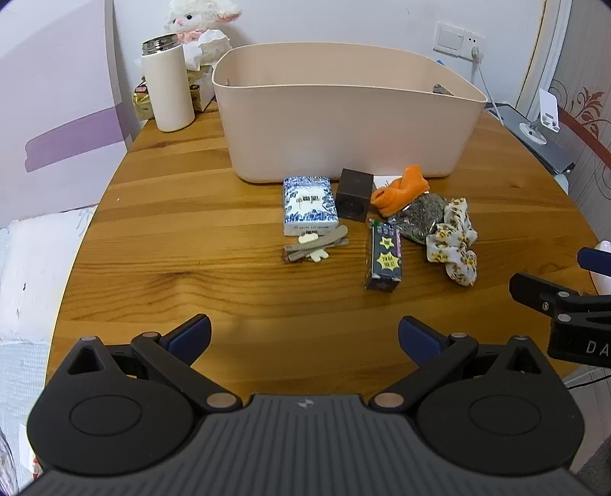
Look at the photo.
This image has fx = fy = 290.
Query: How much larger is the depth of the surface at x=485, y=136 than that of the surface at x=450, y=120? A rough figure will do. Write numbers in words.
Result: seventeen centimetres
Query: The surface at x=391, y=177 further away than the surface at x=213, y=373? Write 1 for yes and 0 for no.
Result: 1
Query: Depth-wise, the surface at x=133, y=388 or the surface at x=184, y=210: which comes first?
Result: the surface at x=133, y=388
